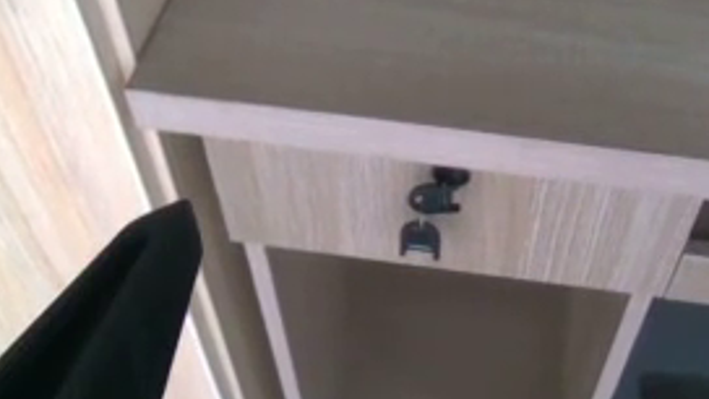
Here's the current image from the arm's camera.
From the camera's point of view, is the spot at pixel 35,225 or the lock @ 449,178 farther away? I'd go with the spot at pixel 35,225.
